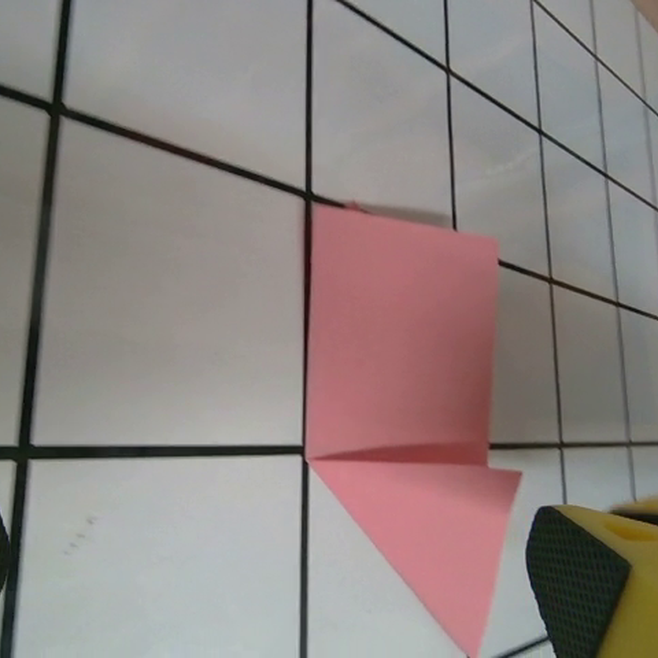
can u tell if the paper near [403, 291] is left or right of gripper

right

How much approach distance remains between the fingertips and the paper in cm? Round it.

approx. 16 cm

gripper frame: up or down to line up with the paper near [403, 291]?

down

